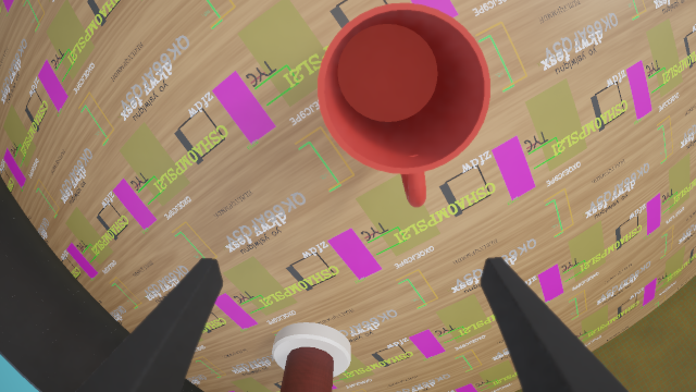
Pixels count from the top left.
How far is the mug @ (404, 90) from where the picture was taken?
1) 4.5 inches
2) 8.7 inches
2) 8.7 inches
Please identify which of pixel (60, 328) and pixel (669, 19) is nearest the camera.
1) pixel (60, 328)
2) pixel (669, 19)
2) pixel (669, 19)
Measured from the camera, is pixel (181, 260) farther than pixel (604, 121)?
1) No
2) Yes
2) Yes
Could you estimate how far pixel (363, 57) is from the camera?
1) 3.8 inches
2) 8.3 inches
2) 8.3 inches
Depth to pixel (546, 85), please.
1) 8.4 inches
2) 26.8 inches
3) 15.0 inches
1) 8.4 inches
